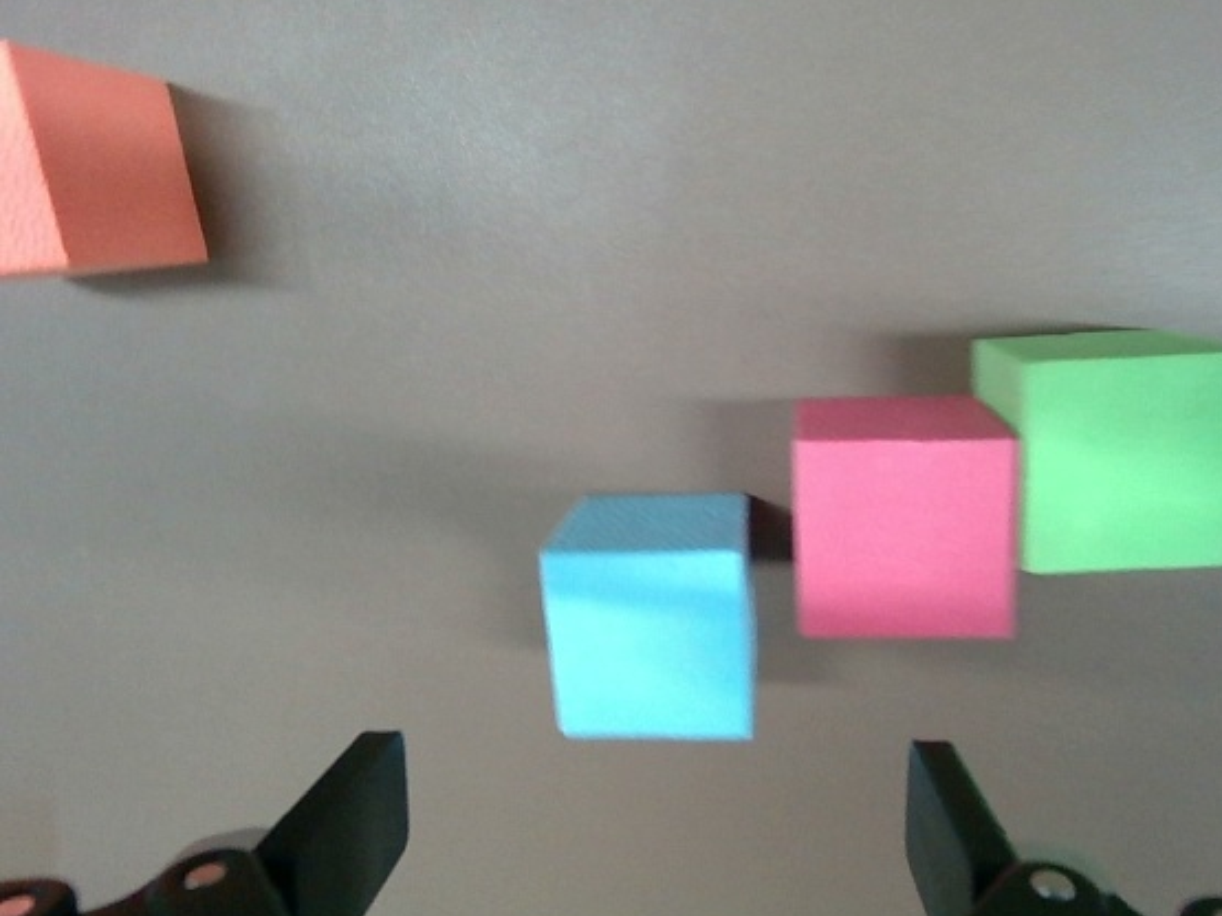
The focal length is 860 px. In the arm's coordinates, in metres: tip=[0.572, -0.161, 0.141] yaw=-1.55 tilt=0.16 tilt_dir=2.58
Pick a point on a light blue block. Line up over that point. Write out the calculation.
Light blue block: pixel (648, 595)
Where the gripper would land: (703, 605)
Gap right in the image ≈ -0.016 m
Gap up in the image ≈ 0.002 m
Image right, in the arm's axes = (cos(yaw), sin(yaw)) = (cos(-1.55), sin(-1.55)) = (0.021, -1.000)
Image up, in the arm's axes = (-sin(yaw), cos(yaw)) = (1.000, 0.021)
Move = gap right · image right + gap up · image up = -0.016 · (0.021, -1.000) + 0.002 · (1.000, 0.021) = (0.002, 0.016) m
Goal = tip + move = (0.572, -0.161) + (0.002, 0.016) = (0.574, -0.145) m
Distance to move = √(0.002² + 0.016²) = 0.016 m
Lined up to begin with (within 0.02 m)? 0.016 < 0.02, so yes
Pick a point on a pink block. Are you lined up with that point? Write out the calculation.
Pink block: pixel (903, 478)
Where the gripper would land: (703, 605)
Gap right in the image ≈ 0.057 m
Gap up in the image ≈ 0.038 m
Image right, in the arm's axes = (cos(yaw), sin(yaw)) = (cos(-1.55), sin(-1.55)) = (0.021, -1.000)
Image up, in the arm's axes = (-sin(yaw), cos(yaw)) = (1.000, 0.021)
Move = gap right · image right + gap up · image up = 0.057 · (0.021, -1.000) + 0.038 · (1.000, 0.021) = (0.039, -0.056) m
Goal = tip + move = (0.572, -0.161) + (0.039, -0.056) = (0.611, -0.217) m
Distance to move = √(0.039² + (-0.056)²) = 0.068 m
Lined up (within 0.02 m)? 0.068 ≥ 0.02, so no
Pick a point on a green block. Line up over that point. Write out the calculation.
Green block: pixel (1132, 419)
Where the gripper would land: (703, 605)
Gap right in the image ≈ 0.116 m
Gap up in the image ≈ 0.056 m
Image right, in the arm's axes = (cos(yaw), sin(yaw)) = (cos(-1.55), sin(-1.55)) = (0.021, -1.000)
Image up, in the arm's axes = (-sin(yaw), cos(yaw)) = (1.000, 0.021)
Move = gap right · image right + gap up · image up = 0.116 · (0.021, -1.000) + 0.056 · (1.000, 0.021) = (0.058, -0.115) m
Goal = tip + move = (0.572, -0.161) + (0.058, -0.115) = (0.630, -0.276) m
Distance to move = √(0.058² + (-0.115)²) = 0.129 m
Lined up to begin with (within 0.02 m)? 0.129 ≥ 0.02, so no
